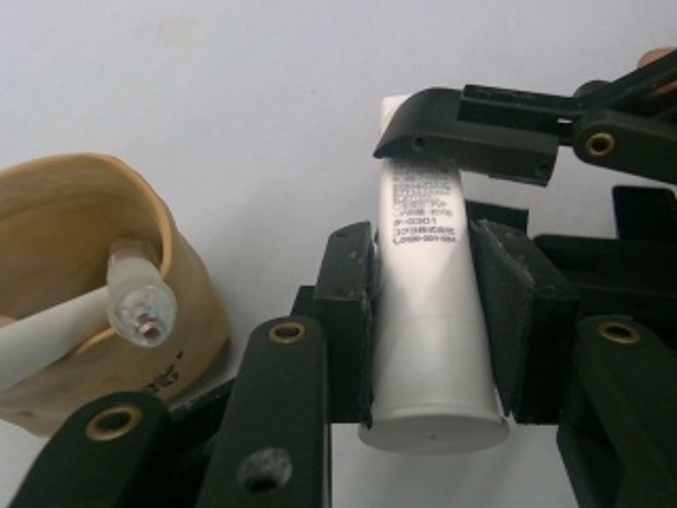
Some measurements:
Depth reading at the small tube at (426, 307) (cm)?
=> about 8.6 cm
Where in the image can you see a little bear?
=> little bear not found
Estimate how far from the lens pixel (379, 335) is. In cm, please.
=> about 8.7 cm
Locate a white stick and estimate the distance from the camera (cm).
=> (45, 339), 11.5 cm
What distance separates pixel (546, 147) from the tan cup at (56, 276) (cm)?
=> about 17.4 cm
